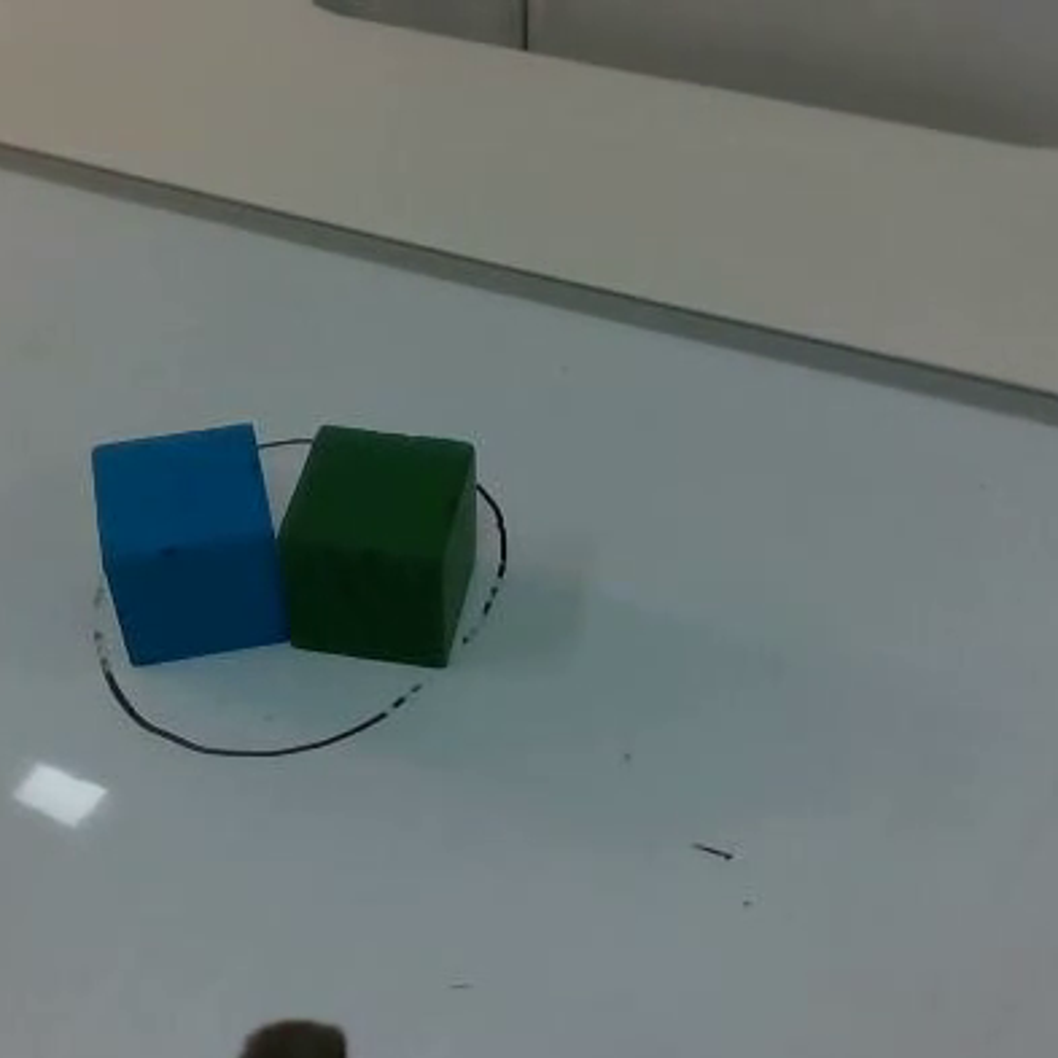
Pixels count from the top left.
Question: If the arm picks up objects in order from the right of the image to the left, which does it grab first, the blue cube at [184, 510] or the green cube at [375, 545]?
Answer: The green cube.

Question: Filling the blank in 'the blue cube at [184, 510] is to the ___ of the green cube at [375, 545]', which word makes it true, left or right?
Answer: Left.

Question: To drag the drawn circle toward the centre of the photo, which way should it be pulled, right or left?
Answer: Right.

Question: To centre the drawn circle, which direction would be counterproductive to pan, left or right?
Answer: Right.

